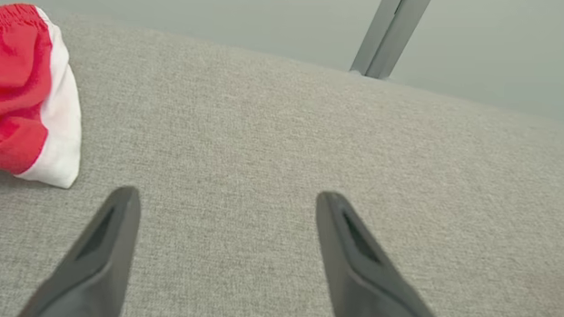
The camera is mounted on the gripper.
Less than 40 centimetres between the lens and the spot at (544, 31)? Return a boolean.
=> false
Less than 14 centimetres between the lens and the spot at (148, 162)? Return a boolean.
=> false
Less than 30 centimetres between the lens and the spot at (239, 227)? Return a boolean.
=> true
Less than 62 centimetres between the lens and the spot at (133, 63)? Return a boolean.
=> true
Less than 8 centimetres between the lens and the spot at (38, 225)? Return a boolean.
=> false
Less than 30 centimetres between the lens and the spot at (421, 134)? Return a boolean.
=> false
